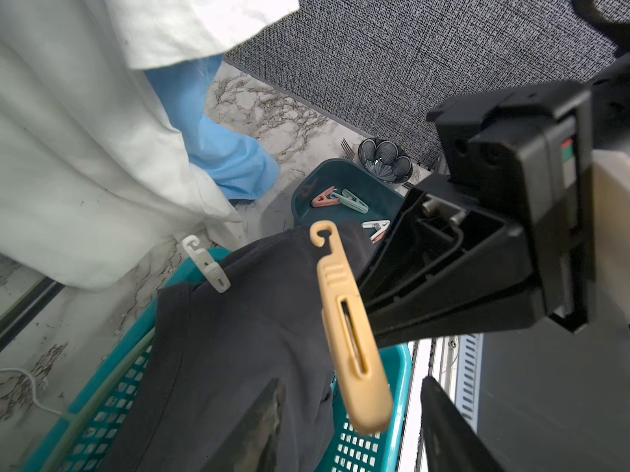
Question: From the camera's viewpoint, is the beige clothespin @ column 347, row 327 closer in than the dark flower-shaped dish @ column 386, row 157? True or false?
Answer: true

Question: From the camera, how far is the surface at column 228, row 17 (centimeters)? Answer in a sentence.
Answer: From the lens, the surface at column 228, row 17 is about 16.2 cm away.

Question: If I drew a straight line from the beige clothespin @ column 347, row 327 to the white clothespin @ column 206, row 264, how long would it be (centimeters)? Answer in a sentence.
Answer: The segment joining the beige clothespin @ column 347, row 327 and the white clothespin @ column 206, row 264 has a length of 20.1 cm.

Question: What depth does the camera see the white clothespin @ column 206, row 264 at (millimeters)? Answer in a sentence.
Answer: In camera coordinates, the white clothespin @ column 206, row 264 has a depth of 254 mm.

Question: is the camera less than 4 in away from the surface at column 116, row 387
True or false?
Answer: false

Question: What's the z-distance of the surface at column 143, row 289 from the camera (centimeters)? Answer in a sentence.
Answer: From the lens, the surface at column 143, row 289 is about 36.2 cm away.

